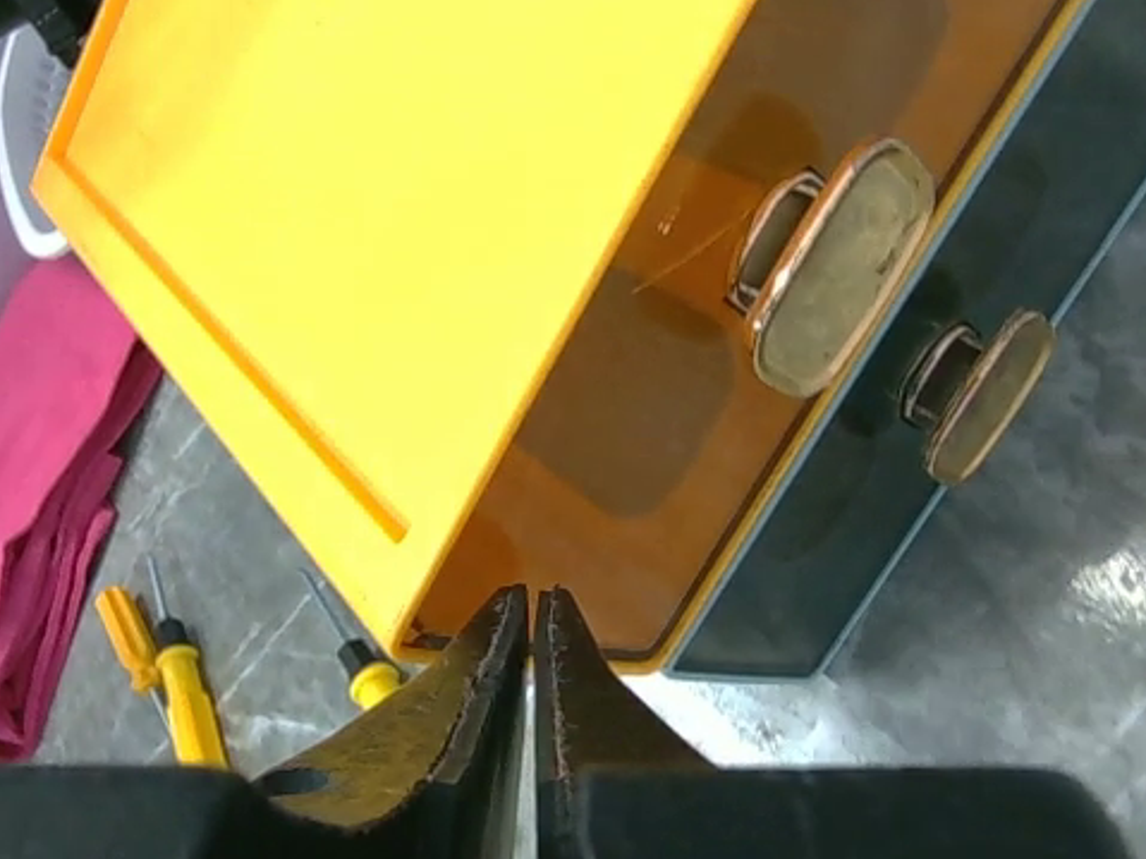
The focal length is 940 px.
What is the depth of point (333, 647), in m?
0.385
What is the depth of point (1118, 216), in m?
0.214
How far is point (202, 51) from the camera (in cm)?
22.1
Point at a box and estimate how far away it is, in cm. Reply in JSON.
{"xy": [623, 262], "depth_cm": 13.0}
